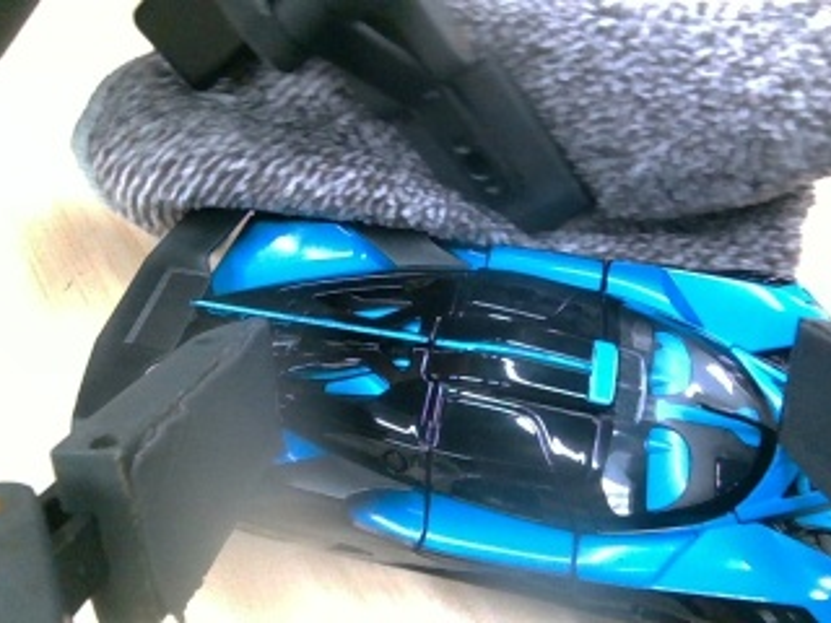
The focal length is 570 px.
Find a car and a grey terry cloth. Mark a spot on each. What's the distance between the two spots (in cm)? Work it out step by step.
Car: pixel (533, 390), depth ≈ 9.2 cm
Grey terry cloth: pixel (720, 99), depth ≈ 9.8 cm
Difference in the image plane ≈ 6.0 cm
Depth difference = 9.8 − 9.2 = 0.6 cm
Straight-line distance = √(difference in the image plane² + depth difference²) = √(6.0² + 0.6²) = 6.0 cm
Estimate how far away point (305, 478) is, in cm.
9.3
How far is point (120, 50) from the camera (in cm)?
20.8
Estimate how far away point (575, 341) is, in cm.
9.7
